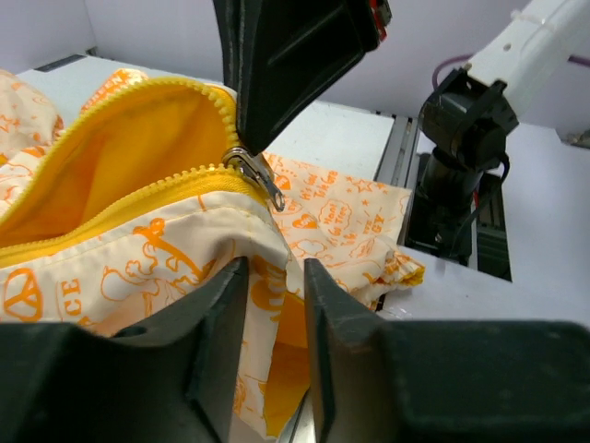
Input: The slider @ 250,169 is how far from the spot at 414,189, in cm?
Output: 38.4
Input: Compare the spot at 414,189 with the slider @ 250,169: which one is closer to the camera?
Output: slider @ 250,169
Input: How far off is the spot at 85,191 from whoever took this picture, in cm?
Output: 18.5
Input: which is deeper the spot at 431,47 or the spot at 420,237
Output: spot at 431,47
